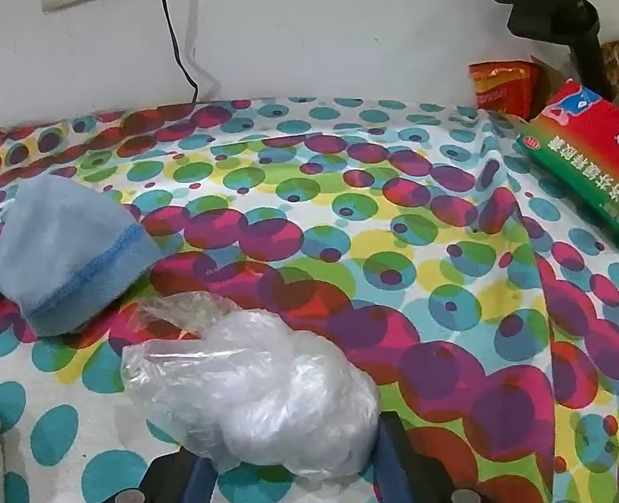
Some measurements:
sensor-to-dotted tablecloth near [429, 334] distance - 5.8 inches
straight-line distance the dotted tablecloth near [429, 334] to the red-green medicine box near [606, 163] - 7.0 inches
depth at the red-green medicine box near [606, 163] - 7.9 inches
farther from camera (the spot at pixel [154, 321] vs the spot at pixel [195, 9]) - the spot at pixel [195, 9]
lens-to-spot at pixel [501, 387] distance - 4.9 inches
the spot at pixel [560, 78]–the spot at pixel [195, 9] distance - 12.4 inches
measured depth of the spot at pixel [395, 392] - 5.1 inches
